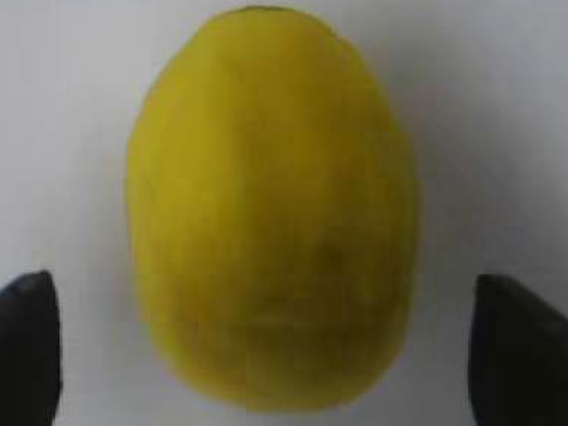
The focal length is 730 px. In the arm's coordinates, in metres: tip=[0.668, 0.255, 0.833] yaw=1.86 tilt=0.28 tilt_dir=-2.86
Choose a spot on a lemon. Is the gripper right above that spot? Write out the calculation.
Lemon: at (273, 207)
Where the gripper would land: (261, 287)
Offset right in the picture ~ 0.001 m
Offset up in the picture ~ 0.024 m
Picture right, in the arm's axes = (cos(yaw), sin(yaw)) = (cos(1.86), sin(1.86)) = (-0.285, 0.958)
Picture up, in the arm's axes = (-sin(yaw), cos(yaw)) = (-0.958, -0.285)
Move = offset right * picture right + offset up * picture up = 0.001 * (-0.285, 0.958) + 0.024 * (-0.958, -0.285) = (-0.023, -0.006) m
Goal = tip + move = (0.668, 0.255) + (-0.023, -0.006) = (0.645, 0.249) m
Distance to move = sqrt((-0.023)**2 + (-0.006)**2) = 0.024 m
Lined up (within 0.02 m)? 0.024 >= 0.02, so no
